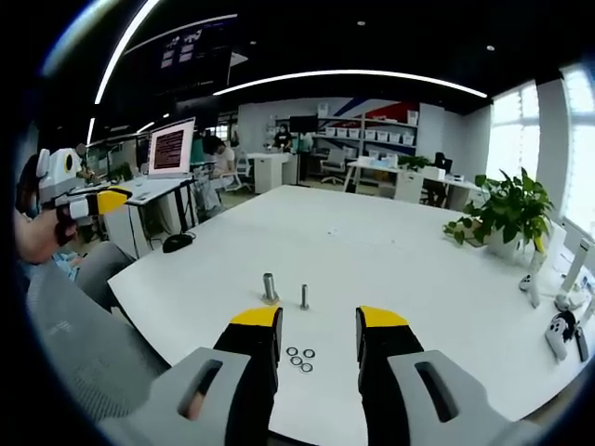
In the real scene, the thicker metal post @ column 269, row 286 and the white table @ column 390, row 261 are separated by 350 mm, point to point.
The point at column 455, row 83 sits 2526 mm from the camera.
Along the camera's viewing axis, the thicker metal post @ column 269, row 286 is 352 mm out.
